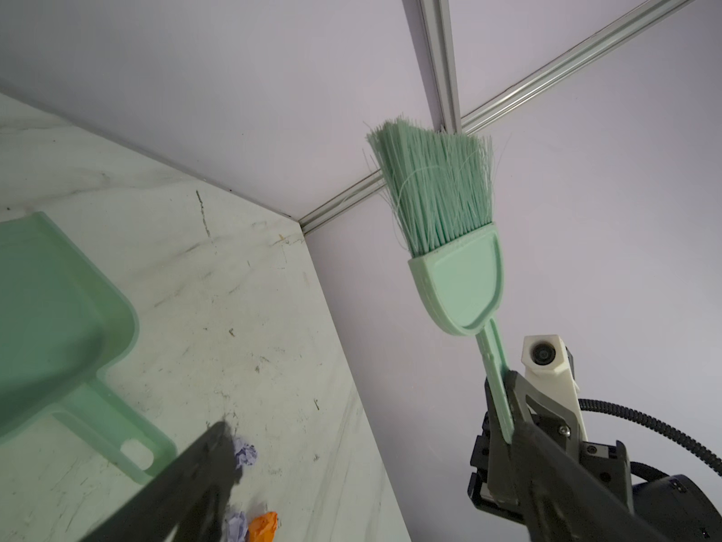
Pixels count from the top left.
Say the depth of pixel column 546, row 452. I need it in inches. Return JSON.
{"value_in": 3.0}
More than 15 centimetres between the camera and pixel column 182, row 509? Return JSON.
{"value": false}
